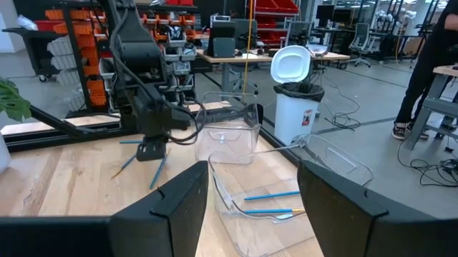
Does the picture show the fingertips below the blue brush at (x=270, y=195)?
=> no
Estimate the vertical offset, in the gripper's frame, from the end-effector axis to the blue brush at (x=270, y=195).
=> 9.5 in down
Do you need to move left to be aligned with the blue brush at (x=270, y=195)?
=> no
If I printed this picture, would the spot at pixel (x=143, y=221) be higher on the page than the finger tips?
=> no
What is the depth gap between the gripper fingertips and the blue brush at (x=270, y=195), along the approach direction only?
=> 12.0 in
